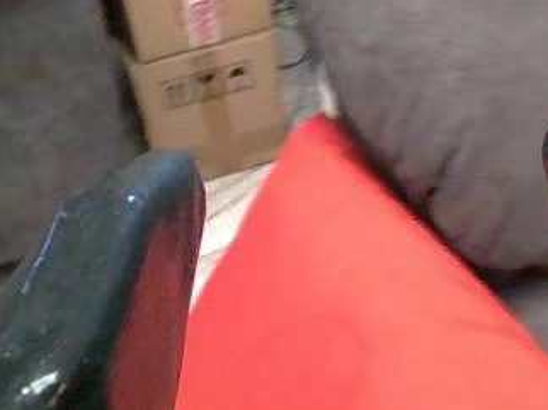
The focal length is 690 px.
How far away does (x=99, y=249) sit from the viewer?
0.068 metres

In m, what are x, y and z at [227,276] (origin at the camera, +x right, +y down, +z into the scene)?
(-0.026, 0.039, 0.388)

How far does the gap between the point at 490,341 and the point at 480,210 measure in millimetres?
64

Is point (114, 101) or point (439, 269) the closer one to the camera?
point (439, 269)

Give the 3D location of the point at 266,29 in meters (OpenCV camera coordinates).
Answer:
(-0.013, -0.278, 1.078)

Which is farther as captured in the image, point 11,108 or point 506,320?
point 11,108

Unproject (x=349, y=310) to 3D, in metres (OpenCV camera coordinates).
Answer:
(0.032, 0.044, 0.292)

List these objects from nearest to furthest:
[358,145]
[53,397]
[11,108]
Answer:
[53,397]
[358,145]
[11,108]

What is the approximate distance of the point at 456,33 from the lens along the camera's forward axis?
30.0 cm

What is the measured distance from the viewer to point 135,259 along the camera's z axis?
0.222ft

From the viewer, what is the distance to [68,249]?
6.8 centimetres

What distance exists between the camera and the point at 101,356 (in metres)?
0.060

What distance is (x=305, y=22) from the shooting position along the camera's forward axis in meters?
0.389

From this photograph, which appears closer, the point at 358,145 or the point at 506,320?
the point at 506,320

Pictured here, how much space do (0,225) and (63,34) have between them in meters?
0.265

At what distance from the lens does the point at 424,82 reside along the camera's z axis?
0.304 m

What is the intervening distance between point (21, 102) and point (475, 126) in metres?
0.679

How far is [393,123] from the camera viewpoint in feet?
1.048

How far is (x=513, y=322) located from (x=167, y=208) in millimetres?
233

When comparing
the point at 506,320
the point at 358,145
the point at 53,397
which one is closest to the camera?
the point at 53,397

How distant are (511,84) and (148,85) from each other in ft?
2.744

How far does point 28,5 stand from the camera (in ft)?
2.597

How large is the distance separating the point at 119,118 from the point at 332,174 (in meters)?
0.596
